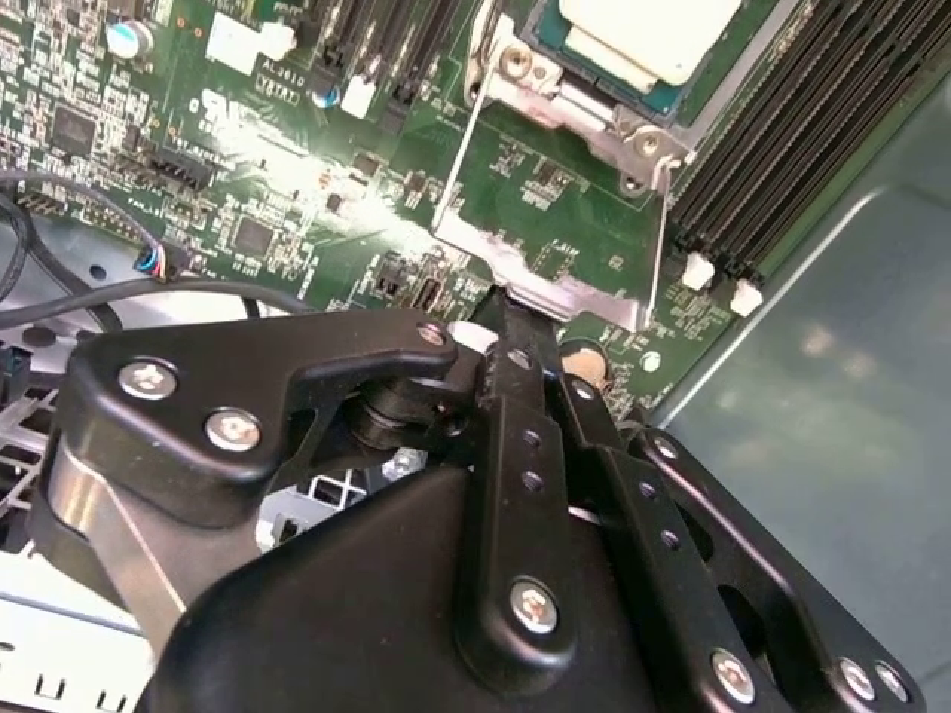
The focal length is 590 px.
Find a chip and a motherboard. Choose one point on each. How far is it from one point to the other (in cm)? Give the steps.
Chip: at (75, 129), depth ≈ 17.4 cm
Motherboard: at (278, 137), depth ≈ 17.7 cm
Difference across the image ≈ 6.0 cm
Depth difference = 17.7 − 17.4 = 0.3 cm
Total distance = √(difference across the image² + depth difference²) = √(6.0² + 0.3²) = 6.0 cm
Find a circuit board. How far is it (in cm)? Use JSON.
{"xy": [315, 208], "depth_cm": 18.9}
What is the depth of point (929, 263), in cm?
15.5
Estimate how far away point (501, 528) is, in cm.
7.1
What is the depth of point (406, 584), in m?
0.066
